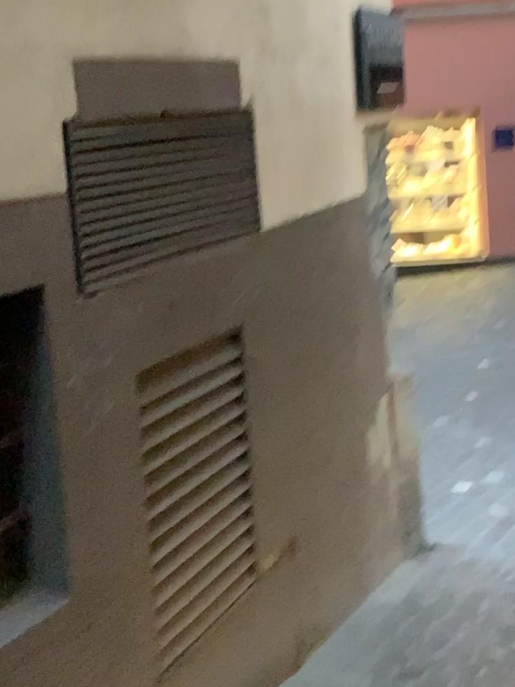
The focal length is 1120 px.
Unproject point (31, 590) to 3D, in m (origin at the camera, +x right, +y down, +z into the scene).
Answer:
(-0.48, 0.52, 2.48)

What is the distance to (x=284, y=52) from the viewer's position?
3414 mm

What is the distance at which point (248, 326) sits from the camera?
3.17 meters

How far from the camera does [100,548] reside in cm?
254

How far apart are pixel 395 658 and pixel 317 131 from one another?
1.67 metres

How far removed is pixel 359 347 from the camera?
13.3 ft

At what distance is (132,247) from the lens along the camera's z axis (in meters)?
2.64

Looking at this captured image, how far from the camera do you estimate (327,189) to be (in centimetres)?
377

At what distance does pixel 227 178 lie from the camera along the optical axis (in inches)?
120

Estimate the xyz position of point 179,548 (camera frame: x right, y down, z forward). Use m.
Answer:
(-0.19, 0.50, 2.88)

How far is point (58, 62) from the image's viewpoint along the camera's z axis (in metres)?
2.35

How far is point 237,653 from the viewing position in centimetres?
317

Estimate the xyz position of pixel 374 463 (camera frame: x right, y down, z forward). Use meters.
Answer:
(0.44, 0.45, 4.28)
